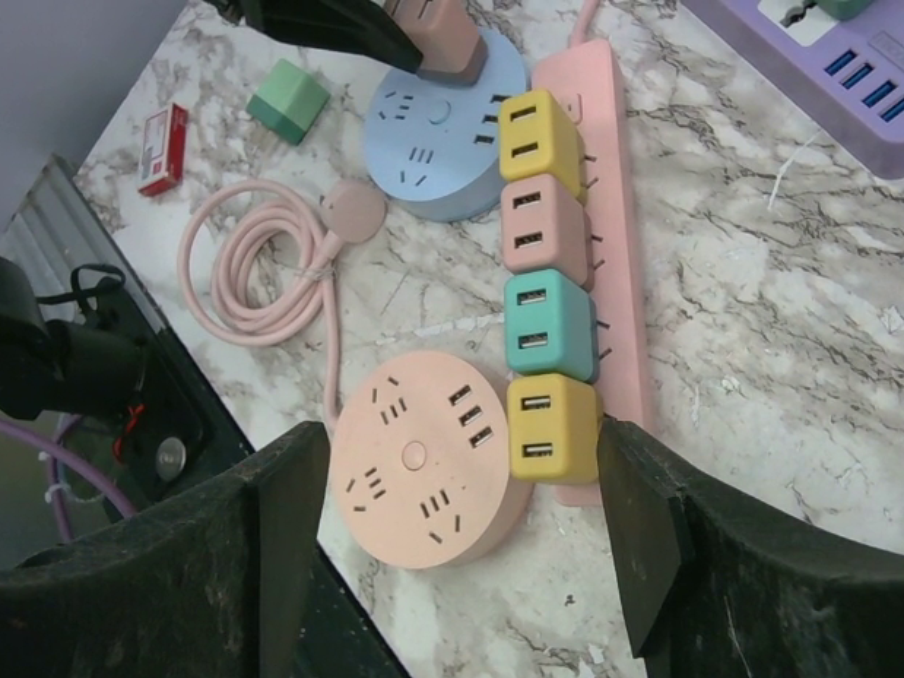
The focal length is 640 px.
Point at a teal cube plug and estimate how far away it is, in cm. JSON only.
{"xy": [289, 98], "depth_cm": 42.5}
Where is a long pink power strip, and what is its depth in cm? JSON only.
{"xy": [577, 73], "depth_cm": 31.9}
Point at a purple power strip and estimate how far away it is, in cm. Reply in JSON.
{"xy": [891, 81], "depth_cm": 24.7}
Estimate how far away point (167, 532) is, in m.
0.082
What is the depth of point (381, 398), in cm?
33.1
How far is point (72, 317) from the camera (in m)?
0.521
